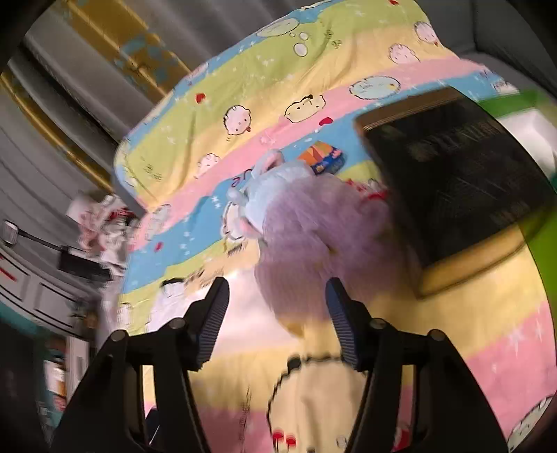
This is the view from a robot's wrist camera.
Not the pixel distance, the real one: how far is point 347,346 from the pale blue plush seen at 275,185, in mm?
Somewhere around 139 millimetres.

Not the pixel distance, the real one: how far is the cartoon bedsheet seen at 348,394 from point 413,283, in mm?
Somewhere around 110 millimetres.

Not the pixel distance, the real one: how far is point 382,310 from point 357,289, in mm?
Somewhere around 36 millimetres.

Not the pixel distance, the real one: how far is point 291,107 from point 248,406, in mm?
Somewhere around 500 millimetres.

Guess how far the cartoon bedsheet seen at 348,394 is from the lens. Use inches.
About 5.2 inches.

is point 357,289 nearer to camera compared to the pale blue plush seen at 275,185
Yep.

